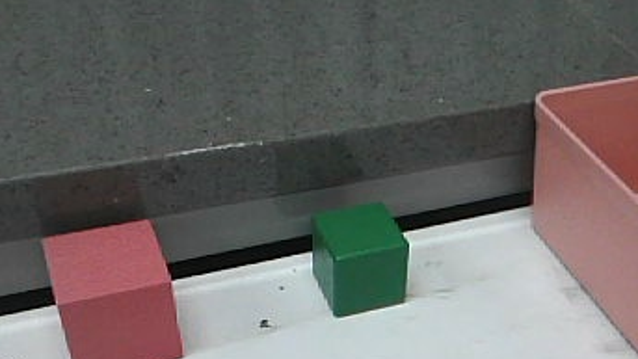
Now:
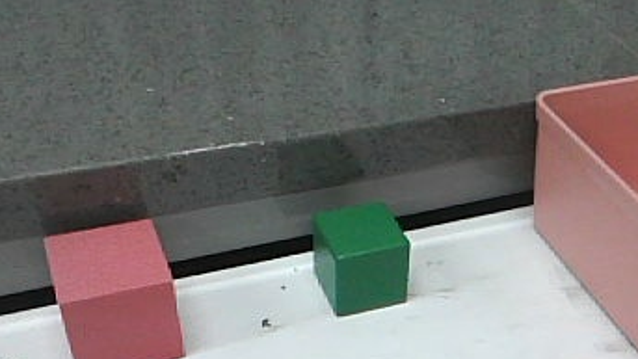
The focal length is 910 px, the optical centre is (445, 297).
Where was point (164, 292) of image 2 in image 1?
[163, 293]
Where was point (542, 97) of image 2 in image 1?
[540, 97]
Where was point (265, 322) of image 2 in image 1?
[263, 323]
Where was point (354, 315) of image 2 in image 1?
[353, 315]
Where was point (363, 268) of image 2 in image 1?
[362, 269]
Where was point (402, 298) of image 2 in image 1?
[401, 299]
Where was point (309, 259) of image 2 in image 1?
[308, 259]
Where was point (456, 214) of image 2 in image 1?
[456, 215]
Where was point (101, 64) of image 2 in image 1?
[99, 64]
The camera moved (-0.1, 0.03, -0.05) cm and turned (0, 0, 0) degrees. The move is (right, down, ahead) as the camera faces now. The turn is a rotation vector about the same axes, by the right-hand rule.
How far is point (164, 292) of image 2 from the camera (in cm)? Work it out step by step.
In image 1: (163, 293)
Lens distortion: small
Corrected for the turn = (163, 293) rotated by (0, 0, 0) degrees = (163, 293)
Shift in x = 163 - 164 = -1 px, too small to triangulate
Estimated depth ≈ 50.2 cm
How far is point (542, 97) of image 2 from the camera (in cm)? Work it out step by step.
In image 1: (540, 97)
Lens distortion: small
Corrected for the turn = (540, 97) rotated by (0, 0, 0) degrees = (540, 97)
Shift in x = 540 - 542 = -2 px, too small to triangulate
Estimated depth ≈ 59.8 cm
